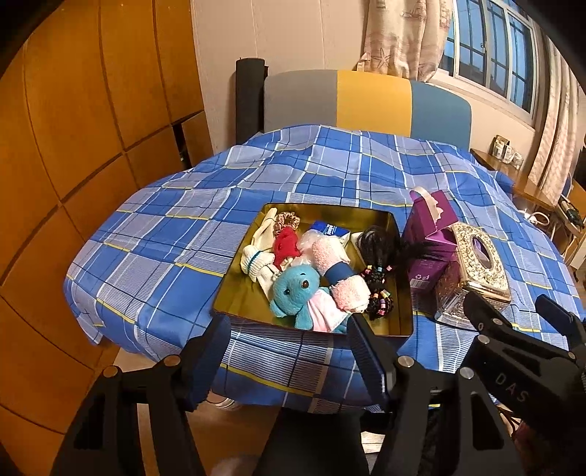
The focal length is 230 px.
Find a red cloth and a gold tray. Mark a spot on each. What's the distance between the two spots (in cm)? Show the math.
Red cloth: pixel (288, 244), depth ~ 39.4 cm
Gold tray: pixel (244, 297), depth ~ 37.0 cm
Gap in the image plane ~ 11.5 cm
Depth gap = 39.4 - 37.0 = 2.4 cm
Distance = sqrt(gap in the image plane**2 + depth gap**2) = sqrt(11.5**2 + 2.4**2) = 11.7 cm
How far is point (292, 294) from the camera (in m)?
0.297
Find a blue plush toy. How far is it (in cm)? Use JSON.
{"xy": [295, 287], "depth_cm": 29.5}
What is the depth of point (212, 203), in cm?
59.4
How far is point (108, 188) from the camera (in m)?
0.683
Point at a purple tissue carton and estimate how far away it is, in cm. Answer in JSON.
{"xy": [429, 238], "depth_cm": 26.7}
